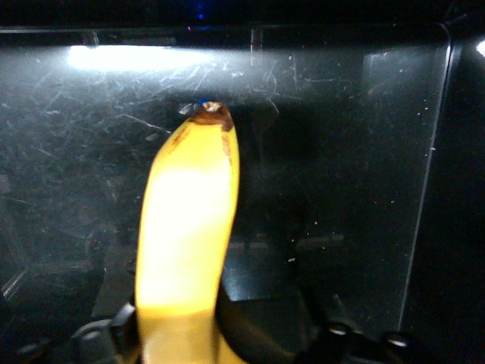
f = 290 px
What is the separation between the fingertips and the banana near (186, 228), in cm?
The gap is 7.6cm.
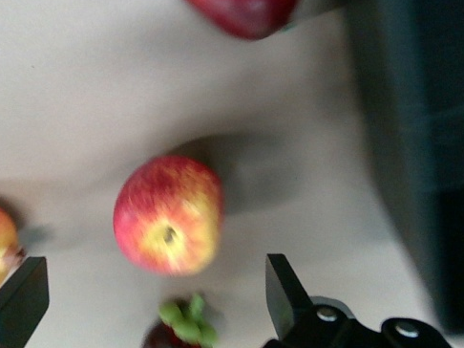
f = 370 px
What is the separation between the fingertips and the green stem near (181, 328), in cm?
The gap is 16.4cm.
